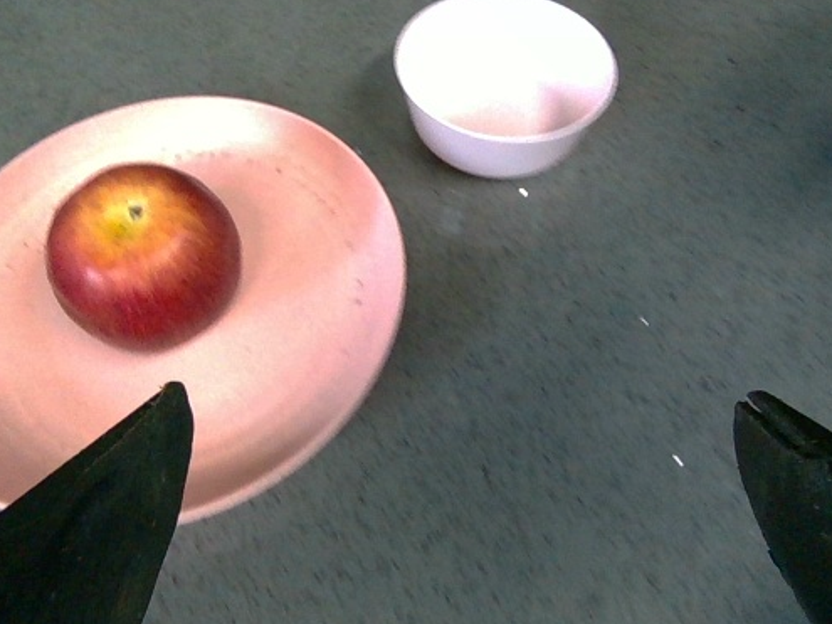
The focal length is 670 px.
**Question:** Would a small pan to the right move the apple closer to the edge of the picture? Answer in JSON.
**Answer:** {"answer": "yes"}

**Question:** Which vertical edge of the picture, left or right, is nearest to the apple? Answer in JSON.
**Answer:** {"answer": "left"}

